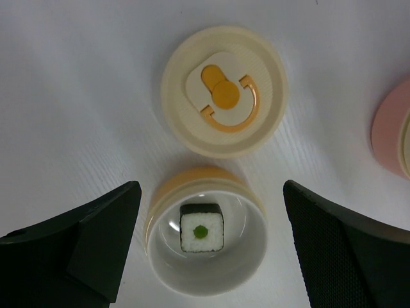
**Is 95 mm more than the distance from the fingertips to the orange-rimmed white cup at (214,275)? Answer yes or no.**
no

